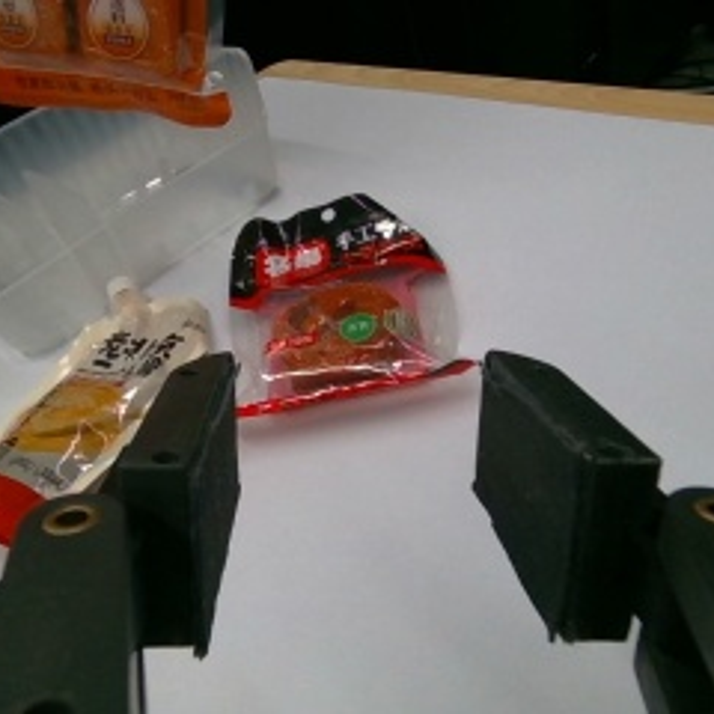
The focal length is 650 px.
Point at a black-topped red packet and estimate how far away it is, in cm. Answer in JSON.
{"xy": [340, 290], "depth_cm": 31.7}
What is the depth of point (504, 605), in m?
0.202
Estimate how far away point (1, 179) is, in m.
0.457
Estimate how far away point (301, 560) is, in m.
0.235
